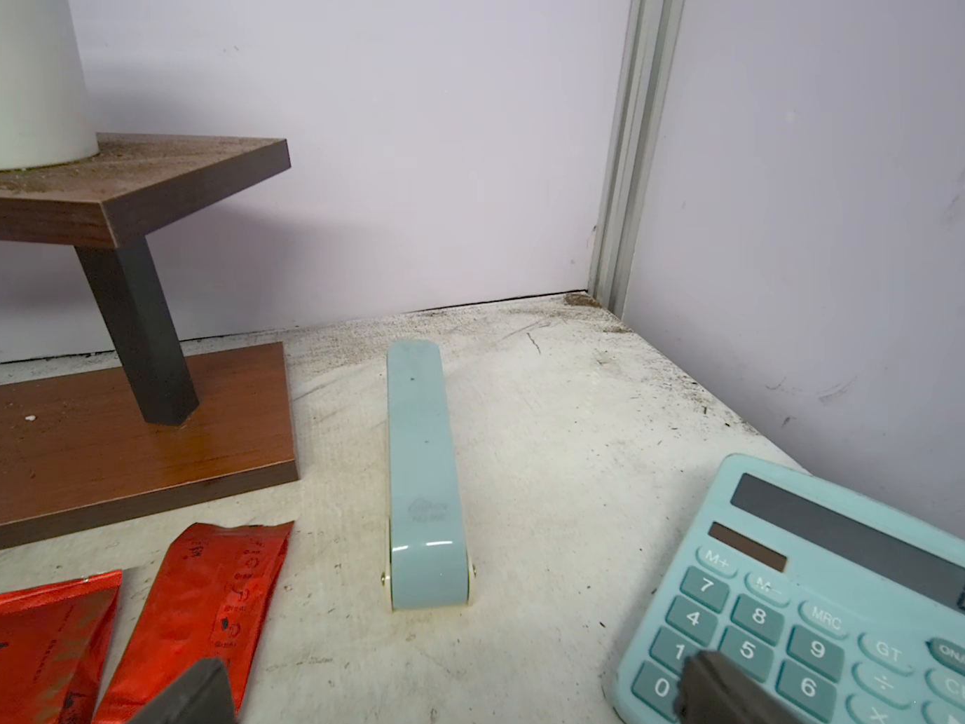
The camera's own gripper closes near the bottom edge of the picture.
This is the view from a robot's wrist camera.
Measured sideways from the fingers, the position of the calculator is 17.4 centimeters right.
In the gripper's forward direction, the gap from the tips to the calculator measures 8.1 centimeters.
